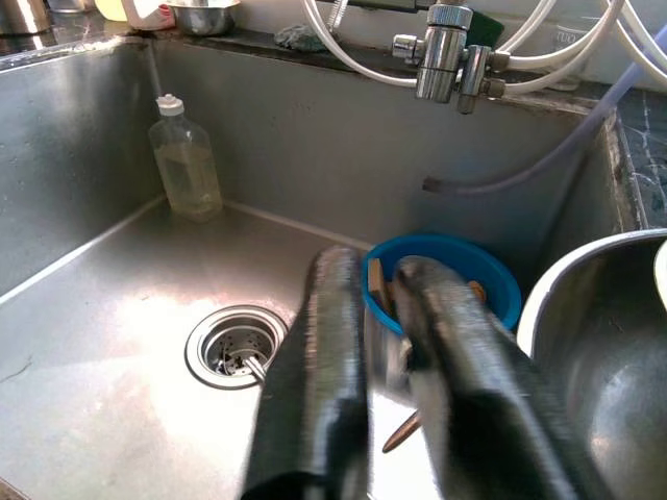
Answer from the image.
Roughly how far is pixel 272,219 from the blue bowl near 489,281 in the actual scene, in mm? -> 304
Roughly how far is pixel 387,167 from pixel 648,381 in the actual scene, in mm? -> 357
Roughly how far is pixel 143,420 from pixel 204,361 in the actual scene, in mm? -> 74
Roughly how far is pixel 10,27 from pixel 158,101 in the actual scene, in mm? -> 166
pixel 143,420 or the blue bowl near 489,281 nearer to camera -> pixel 143,420
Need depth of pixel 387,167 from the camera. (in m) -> 0.466
